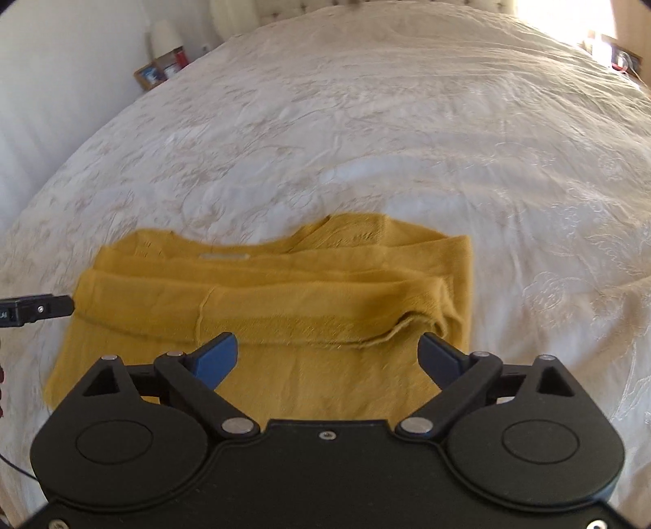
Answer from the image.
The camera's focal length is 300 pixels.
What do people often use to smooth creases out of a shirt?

An iron

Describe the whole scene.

A mustard-yellow garment lies partly folded on a large bed with a shiny, pale patterned cover. A black gripper with two jaws fills the bottom of the view, and another dark tool tip pokes in from the left. A pale tufted headboard is at the back, with a small lamp and a picture frame off to the left.

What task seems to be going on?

Folding a yellow garment

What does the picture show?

A black gripper is held over a partly folded mustard-yellow garment on a bed with a pale patterned cover.

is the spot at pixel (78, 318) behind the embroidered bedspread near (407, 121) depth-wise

Nope.

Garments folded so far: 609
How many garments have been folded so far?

So far, 609 garments have been folded.

